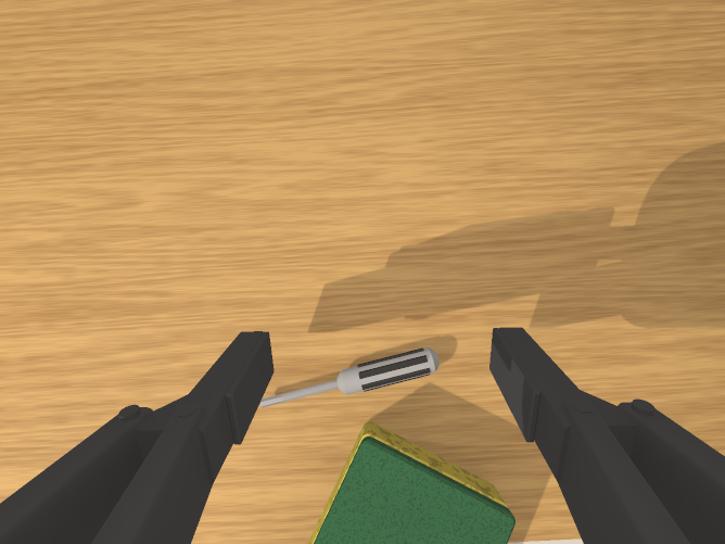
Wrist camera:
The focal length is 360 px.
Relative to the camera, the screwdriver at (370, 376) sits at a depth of 6.0 in.
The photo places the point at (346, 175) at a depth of 6.8 in.
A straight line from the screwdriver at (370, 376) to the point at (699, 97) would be 8.1 in long.
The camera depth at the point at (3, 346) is 6.7 in.
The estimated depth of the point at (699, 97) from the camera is 6.6 in.
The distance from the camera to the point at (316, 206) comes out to 6.8 in.
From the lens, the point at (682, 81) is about 6.7 in away.
